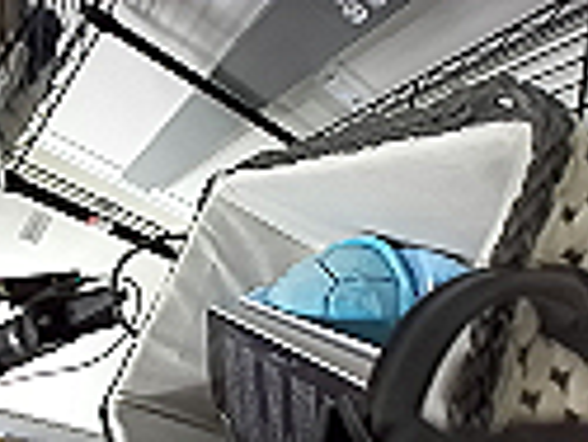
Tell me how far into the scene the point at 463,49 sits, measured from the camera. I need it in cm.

58.3 centimeters

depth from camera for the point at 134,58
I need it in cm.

88.3 centimeters

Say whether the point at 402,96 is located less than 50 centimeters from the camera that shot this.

no

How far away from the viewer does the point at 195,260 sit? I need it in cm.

42.1 centimeters

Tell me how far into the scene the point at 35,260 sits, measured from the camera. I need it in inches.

108.9 inches

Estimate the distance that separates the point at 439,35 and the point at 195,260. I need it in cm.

45.4 centimeters

